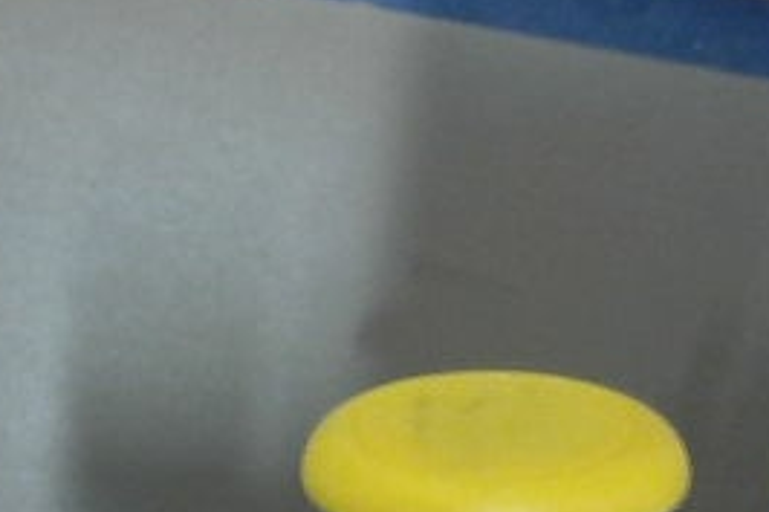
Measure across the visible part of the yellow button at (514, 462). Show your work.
Actual size ≈ 4.1 cm
Edges: (304, 462), (686, 462)
Size in the image = 686 - 304 = 382 px
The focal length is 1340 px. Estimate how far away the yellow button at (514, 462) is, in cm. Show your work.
Distance = focal length × actual size / size in the image = 1340 × 4.1 / 382 = 14.4 cm
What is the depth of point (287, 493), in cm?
17.4
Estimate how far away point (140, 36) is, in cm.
16.7
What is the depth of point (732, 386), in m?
0.174
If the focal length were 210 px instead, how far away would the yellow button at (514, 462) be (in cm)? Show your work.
Distance = focal length × actual size / size in the image = 210 × 4.1 / 382 = 2.3 cm
